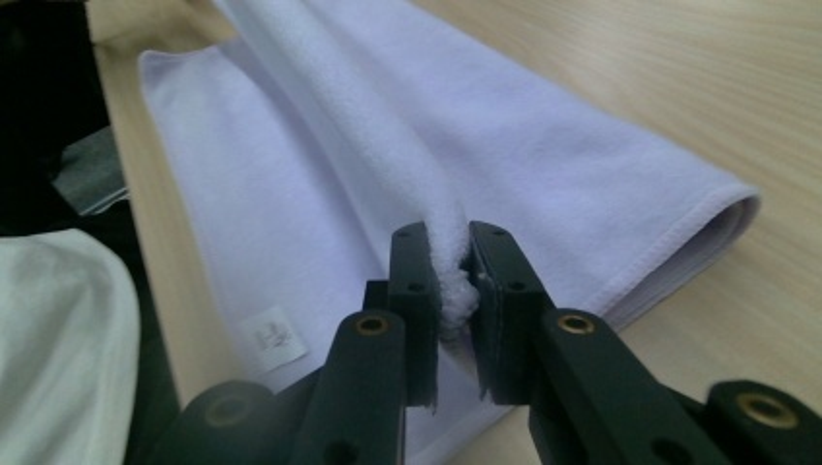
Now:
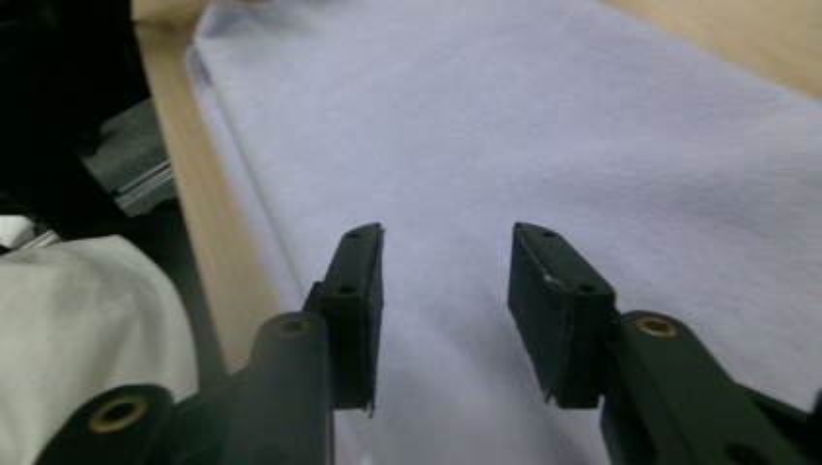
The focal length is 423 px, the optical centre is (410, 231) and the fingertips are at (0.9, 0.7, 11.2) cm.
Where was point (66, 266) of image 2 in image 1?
[28, 245]
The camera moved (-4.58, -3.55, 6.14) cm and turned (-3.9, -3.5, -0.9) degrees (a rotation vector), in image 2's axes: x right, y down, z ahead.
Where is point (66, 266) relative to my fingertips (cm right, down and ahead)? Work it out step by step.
Match in image 1: (28, 245)
Lens distortion: small
Without the rotation = (28, 245) rotated by (3.9, 3.5, 0.9) degrees = (72, 211)
Disparity in y = 211 - 266 = -55 px
Pixels from centre = 211 - 231 = -20 px
Depth = (focal length * move down - pixels from centre * move ahead) / disparity = (423 * (-3.55) - (-20) * 6.14) / (-55) = (-1501.65 - (-122.8)) / (-55) = -1378.85 / (-55) = 25.1 cm
Right of the camera: about -20.6 cm
Down from the camera: about 2.1 cm
Offset = (right, down, depth) - fingertips = (-20.6, 2.1, 25.1) - (0.9, 0.7, 11.2) = (-21.5, 1.4, 13.9) cm
Would closing now pinch that exact spot? no
